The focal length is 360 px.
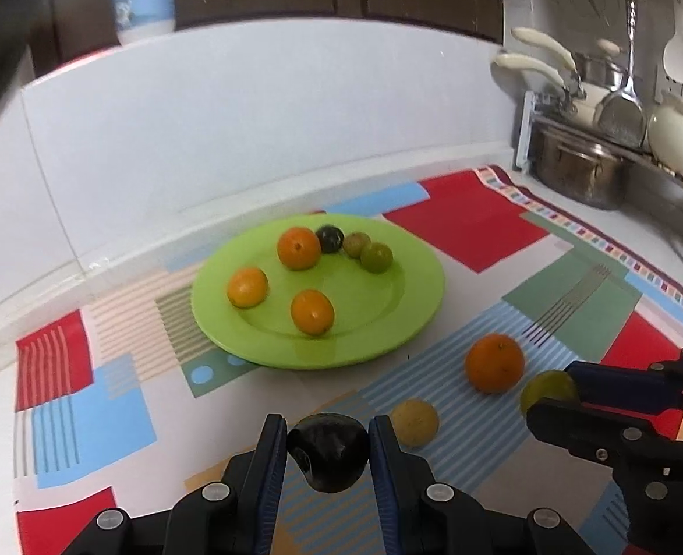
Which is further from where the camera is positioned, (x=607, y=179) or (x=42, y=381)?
(x=607, y=179)

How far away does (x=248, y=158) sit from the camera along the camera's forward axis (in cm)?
35.9

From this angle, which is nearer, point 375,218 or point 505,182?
point 375,218

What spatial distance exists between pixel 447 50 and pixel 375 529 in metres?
0.558

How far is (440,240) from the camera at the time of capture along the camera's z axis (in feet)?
1.276

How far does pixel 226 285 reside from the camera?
30.7 centimetres

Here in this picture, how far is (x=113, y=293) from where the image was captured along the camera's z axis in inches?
12.01

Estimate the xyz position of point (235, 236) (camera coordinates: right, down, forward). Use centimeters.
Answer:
(-11.4, -4.7, 37.5)

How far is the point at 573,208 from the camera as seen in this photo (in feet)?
1.648

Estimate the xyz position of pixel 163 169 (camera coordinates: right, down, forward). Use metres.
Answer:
(-0.170, -0.112, 0.309)

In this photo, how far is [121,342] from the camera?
0.890 ft

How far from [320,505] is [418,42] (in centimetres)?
51.2

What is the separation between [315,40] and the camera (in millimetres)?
328

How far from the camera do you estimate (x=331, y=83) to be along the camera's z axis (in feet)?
1.208

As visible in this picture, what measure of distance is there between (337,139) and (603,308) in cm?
35.1

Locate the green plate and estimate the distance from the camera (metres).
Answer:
(406, 318), 0.264 metres

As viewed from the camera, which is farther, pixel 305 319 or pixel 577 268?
pixel 577 268

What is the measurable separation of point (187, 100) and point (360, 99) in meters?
0.205
